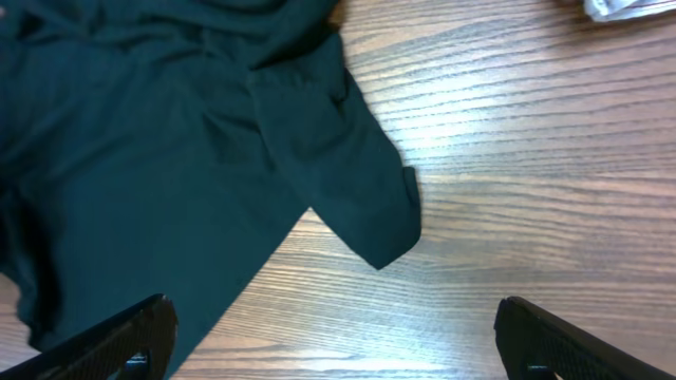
fingertips to the black garment at (188, 126): 304 millimeters
